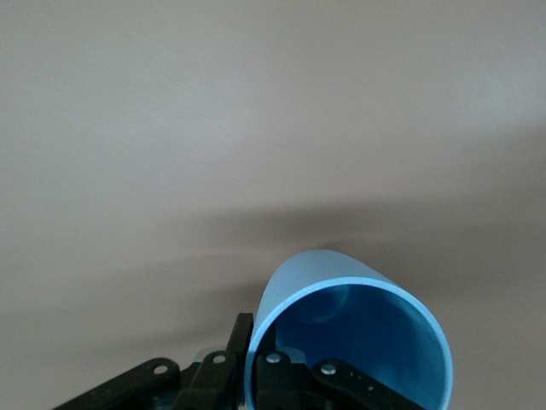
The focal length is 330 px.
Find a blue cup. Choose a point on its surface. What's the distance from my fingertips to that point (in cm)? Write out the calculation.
Where the fingertips would meet: at (254, 333), depth ~ 16.4 cm
Blue cup: at (333, 307), depth ~ 24.0 cm
Ahead = object depth - fingertip depth = 24.0 - 16.4 = 7.6 cm
Right of the fingertips ~ 5.2 cm
Down from the fingertips ~ 1.0 cm
Distance = sqrt(ahead**2 + right**2 + down**2) = sqrt(7.6**2 + 5.2**2 + 1.0**2) = 9.3 cm
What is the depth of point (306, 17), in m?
0.245
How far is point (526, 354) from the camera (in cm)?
27.5
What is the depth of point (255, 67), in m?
0.251
